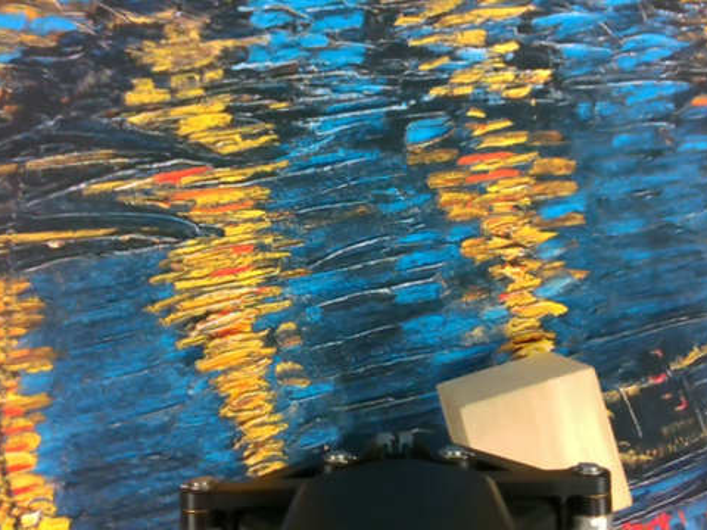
### Depth of the surface at [130, 227] from the viewer? Roughly is fine.
about 32 centimetres

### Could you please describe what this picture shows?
A black gripper is at the bottom edge, next to a pale block resting on a surface with a painterly pattern of blue, yellow and orange strokes.

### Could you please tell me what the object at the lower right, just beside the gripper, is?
It is a pale, wooden-looking block.

### What distance is the block located at [530, 418] from the camera at? Roughly is fine.
about 27 centimetres

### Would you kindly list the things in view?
A pale block, a painted-looking surface, a black gripper.

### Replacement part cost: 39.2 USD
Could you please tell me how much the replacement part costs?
39.2 USD

